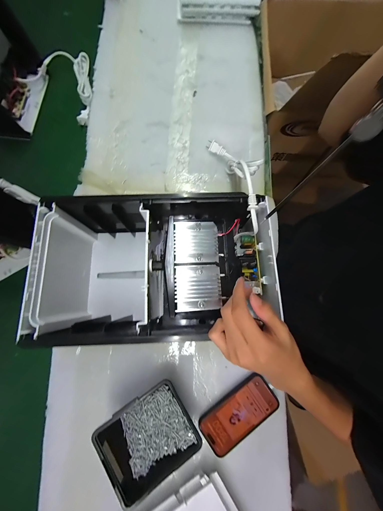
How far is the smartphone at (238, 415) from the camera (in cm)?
34.4
